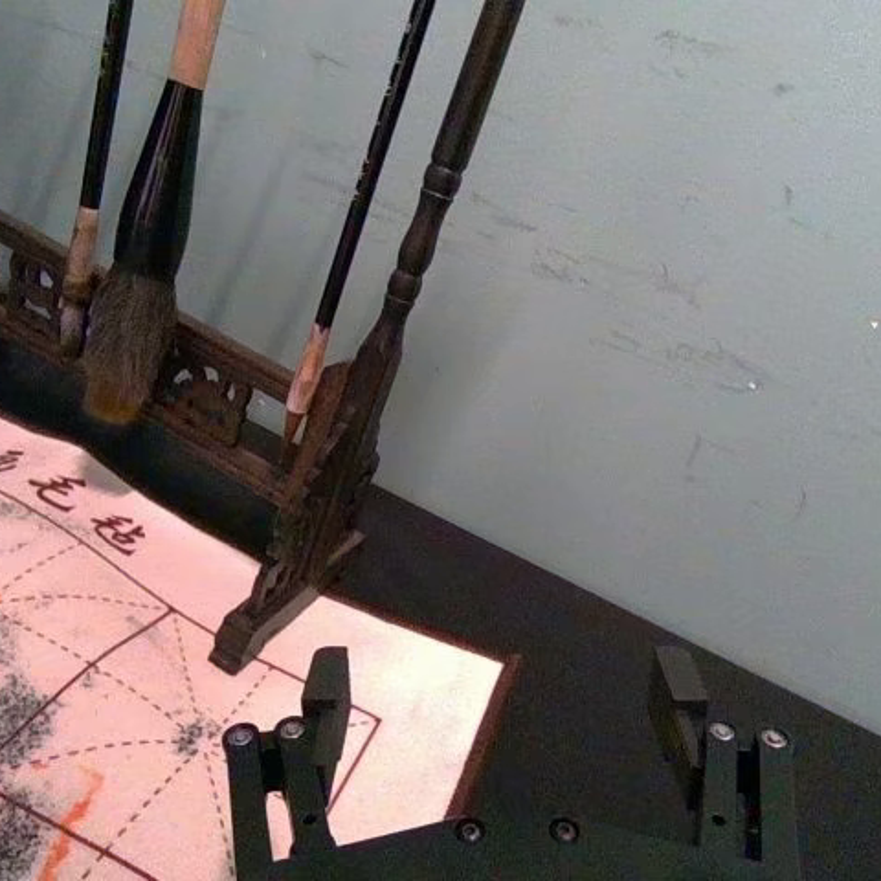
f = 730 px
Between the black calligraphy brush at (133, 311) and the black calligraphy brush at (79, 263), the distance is 1.9 in.
